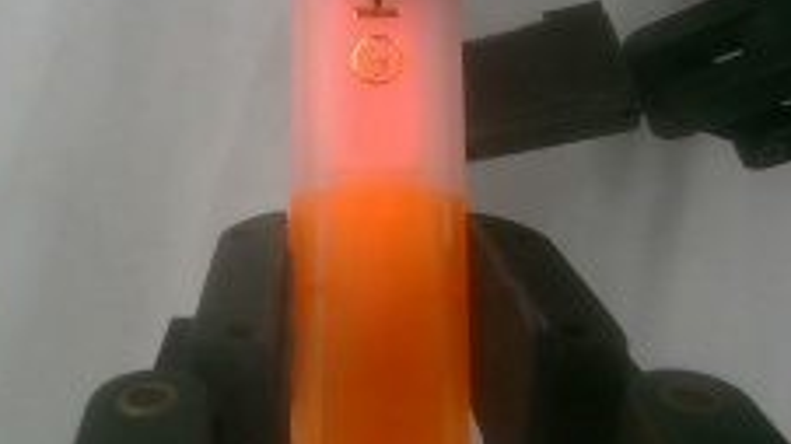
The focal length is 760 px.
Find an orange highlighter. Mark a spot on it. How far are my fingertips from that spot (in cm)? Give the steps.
Where the fingertips would meet: pixel (374, 274), depth ≈ 11.2 cm
Orange highlighter: pixel (379, 410), depth ≈ 8.0 cm
Forward = object depth − fingertip depth = 8.0 − 11.2 = -3.2 cm
Right of the fingertips ≈ -0.2 cm
Down from the fingertips ≈ 1.3 cm
Total distance = √(forward² + right² + down²) = √((-3.2)² + (-0.2)² + 1.3²) = 3.5 cm
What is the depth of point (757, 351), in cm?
18.2
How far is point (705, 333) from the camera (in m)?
0.18
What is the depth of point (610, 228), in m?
0.18
